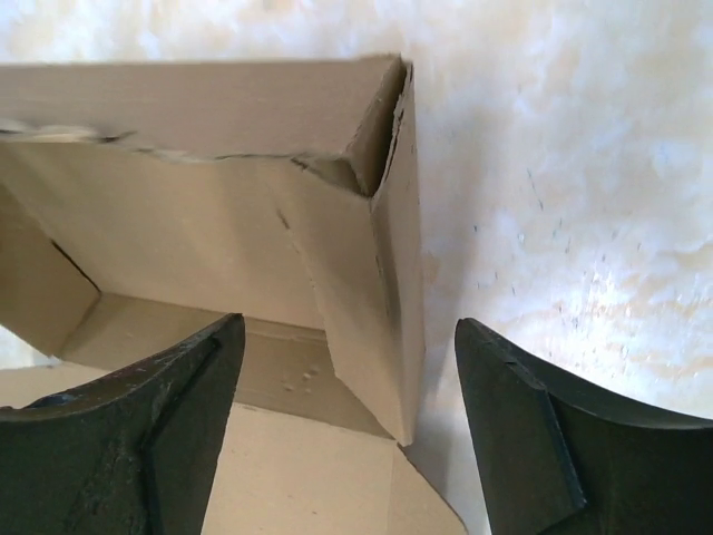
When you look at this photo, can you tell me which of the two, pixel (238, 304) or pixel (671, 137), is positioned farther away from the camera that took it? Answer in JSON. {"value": "pixel (238, 304)"}
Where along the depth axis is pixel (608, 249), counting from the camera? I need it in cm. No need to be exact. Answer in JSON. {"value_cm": 24}
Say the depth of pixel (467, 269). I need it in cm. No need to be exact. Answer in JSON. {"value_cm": 26}
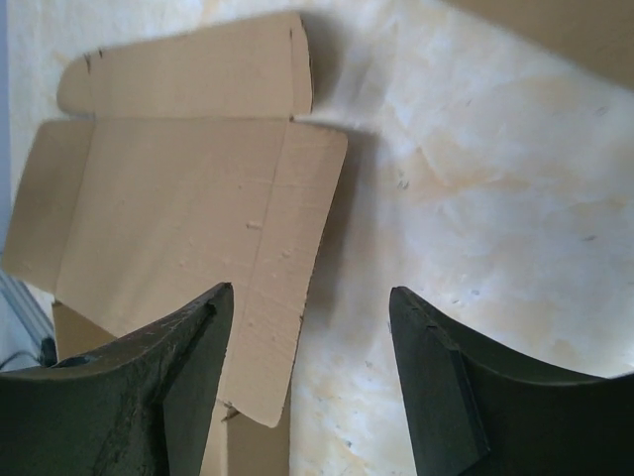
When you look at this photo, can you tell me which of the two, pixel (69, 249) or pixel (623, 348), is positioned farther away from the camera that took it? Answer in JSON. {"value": "pixel (69, 249)"}
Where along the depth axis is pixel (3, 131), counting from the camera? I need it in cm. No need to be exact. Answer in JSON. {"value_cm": 54}
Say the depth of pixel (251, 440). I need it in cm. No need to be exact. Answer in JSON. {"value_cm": 26}
